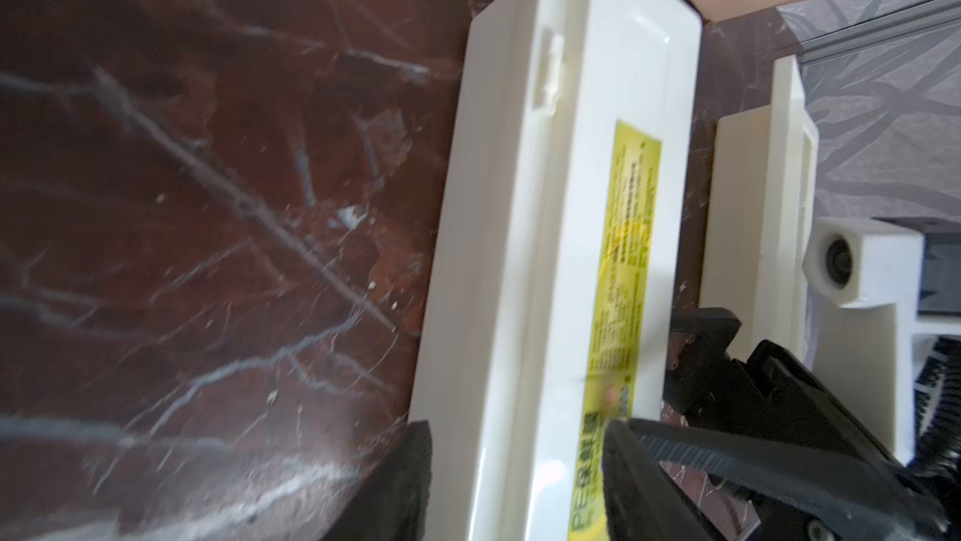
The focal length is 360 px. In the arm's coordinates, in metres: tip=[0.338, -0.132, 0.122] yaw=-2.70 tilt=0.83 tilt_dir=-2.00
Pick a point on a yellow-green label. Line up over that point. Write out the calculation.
Yellow-green label: at (637, 150)
Going straight down, the gripper lands at: (373, 349)
Offset right in the picture ≈ 0.082 m
Offset up in the picture ≈ 0.087 m
Picture right, in the arm's axes = (cos(yaw), sin(yaw)) = (cos(-2.70), sin(-2.70)) = (-0.904, -0.427)
Picture up, in the arm's axes = (-sin(yaw), cos(yaw)) = (0.427, -0.904)
Move = offset right * picture right + offset up * picture up = 0.082 * (-0.904, -0.427) + 0.087 * (0.427, -0.904) = (-0.037, -0.114) m
Goal = tip + move = (0.338, -0.132) + (-0.037, -0.114) = (0.301, -0.246) m
Distance to move = sqrt((-0.037)^2 + (-0.114)^2) = 0.120 m
Lined up to begin with (within 0.02 m)? 0.120 >= 0.02, so no
